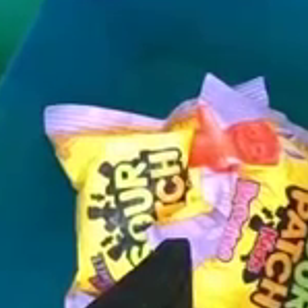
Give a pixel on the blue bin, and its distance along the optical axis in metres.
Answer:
[11,168], 0.211 metres

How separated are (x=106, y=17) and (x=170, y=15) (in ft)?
0.072

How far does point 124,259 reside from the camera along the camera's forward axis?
214mm

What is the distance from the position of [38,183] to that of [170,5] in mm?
74

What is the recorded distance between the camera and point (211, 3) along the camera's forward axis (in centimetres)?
21.4

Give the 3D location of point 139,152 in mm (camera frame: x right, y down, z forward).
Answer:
(-4, -1, 209)

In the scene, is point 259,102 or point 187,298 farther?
point 259,102

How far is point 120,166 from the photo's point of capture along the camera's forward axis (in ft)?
0.693

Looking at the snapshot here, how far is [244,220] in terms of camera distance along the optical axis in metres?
0.198

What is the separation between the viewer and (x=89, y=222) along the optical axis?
0.215m

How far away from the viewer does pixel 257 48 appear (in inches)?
8.81

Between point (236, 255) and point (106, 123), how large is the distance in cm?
6.0

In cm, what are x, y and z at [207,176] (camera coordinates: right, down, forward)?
(1.6, 0.7, 20.2)

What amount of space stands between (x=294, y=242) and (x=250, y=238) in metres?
0.014

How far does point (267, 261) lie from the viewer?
0.647 feet

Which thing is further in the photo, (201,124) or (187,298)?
(201,124)

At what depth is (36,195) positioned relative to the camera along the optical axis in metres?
0.228
